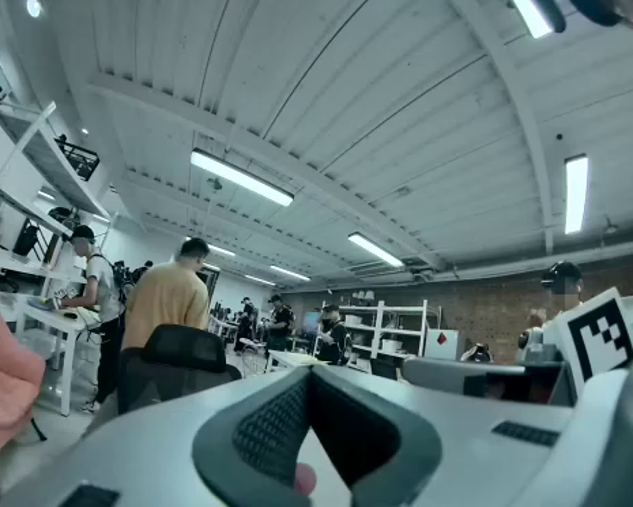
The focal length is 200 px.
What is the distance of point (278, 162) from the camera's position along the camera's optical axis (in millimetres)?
2057

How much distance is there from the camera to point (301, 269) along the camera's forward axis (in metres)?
5.10

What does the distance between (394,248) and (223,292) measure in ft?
14.40

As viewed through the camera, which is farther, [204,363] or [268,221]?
[268,221]

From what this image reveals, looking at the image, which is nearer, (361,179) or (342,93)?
(342,93)

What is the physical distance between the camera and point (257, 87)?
4.797 feet

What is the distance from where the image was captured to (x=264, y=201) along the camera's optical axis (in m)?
3.17

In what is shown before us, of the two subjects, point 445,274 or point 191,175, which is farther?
point 445,274

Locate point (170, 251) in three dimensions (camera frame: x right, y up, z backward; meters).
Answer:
(-3.504, 0.082, -4.317)

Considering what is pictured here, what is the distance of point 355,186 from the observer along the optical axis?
246.7 centimetres

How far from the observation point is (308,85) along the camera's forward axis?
4.617 feet

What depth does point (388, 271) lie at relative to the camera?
4.24 meters

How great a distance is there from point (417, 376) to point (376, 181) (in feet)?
8.00

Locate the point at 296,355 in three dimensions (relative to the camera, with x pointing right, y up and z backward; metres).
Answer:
(-0.269, -1.384, -2.609)

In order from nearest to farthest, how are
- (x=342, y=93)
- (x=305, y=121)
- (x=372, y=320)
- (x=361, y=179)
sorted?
1. (x=342, y=93)
2. (x=305, y=121)
3. (x=361, y=179)
4. (x=372, y=320)

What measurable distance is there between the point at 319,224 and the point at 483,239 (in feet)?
8.95

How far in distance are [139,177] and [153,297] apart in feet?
10.60

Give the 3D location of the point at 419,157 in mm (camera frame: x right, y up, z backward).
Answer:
(1025, 953, -1852)

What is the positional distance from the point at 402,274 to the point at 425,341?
1467mm

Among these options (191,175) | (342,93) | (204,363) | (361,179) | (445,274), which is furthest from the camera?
(445,274)

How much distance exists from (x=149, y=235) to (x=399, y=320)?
6.00 m

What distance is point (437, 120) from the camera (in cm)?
144.3

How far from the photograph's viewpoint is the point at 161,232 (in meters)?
4.24
